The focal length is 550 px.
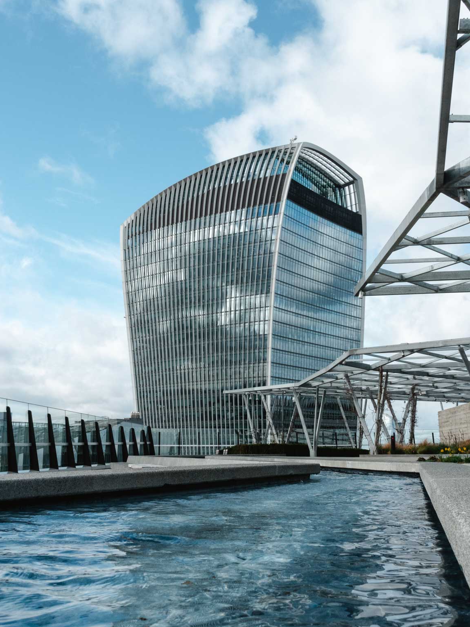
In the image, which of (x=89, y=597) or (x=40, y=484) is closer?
(x=89, y=597)

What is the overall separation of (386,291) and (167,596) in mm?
10924

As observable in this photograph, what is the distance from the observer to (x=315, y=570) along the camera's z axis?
554 centimetres

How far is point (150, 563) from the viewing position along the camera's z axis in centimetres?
576

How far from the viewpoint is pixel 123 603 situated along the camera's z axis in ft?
14.5

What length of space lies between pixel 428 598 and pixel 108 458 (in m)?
31.0

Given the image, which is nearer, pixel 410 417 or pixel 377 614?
pixel 377 614

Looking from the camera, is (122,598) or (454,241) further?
(454,241)

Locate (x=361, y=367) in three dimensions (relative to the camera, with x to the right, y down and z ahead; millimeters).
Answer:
(6636, 2830, 28752)

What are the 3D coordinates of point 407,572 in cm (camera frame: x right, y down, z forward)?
(171, 257, 545)

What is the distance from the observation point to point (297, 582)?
5.10 meters

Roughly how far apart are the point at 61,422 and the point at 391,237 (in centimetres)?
2178

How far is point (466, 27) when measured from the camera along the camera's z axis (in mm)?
6759

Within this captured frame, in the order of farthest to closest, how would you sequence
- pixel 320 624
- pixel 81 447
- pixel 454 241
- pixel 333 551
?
1. pixel 81 447
2. pixel 454 241
3. pixel 333 551
4. pixel 320 624

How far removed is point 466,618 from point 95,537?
15.8 ft

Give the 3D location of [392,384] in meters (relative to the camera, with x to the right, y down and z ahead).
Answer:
(9.88, 4.44, 34.37)

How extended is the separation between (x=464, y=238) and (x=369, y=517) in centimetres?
594

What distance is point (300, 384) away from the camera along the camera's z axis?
35.1 metres

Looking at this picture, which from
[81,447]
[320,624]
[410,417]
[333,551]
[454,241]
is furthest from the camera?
[410,417]

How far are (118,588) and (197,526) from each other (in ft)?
10.9

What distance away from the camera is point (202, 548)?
21.3ft

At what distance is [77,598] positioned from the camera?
4.58m

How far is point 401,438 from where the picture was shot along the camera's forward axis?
44151mm
